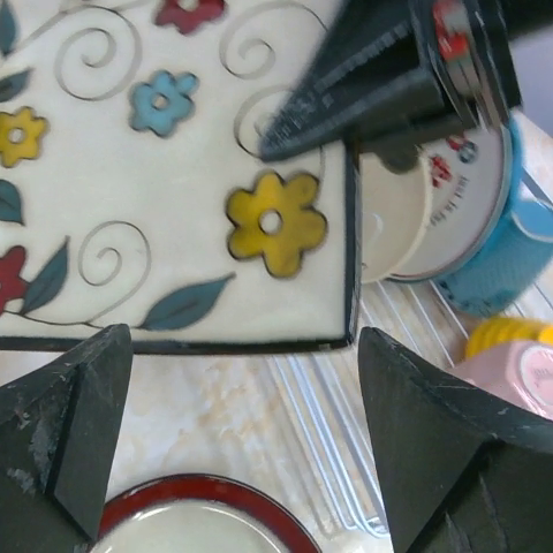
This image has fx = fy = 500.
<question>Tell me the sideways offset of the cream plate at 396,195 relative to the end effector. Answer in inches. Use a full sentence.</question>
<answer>Relative to the jaws, the side-to-side position of the cream plate at 396,195 is 5.4 in to the right.</answer>
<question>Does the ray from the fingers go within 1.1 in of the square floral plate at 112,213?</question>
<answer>No.</answer>
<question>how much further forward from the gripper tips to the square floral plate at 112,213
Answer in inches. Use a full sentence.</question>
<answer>For the fingertips to be even with the square floral plate at 112,213, the arm must advance 3.6 in.</answer>
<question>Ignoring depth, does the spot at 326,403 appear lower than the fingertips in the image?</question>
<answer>Yes.</answer>
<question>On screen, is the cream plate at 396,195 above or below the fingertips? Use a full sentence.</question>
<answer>The cream plate at 396,195 appears above the fingertips in the photo.</answer>
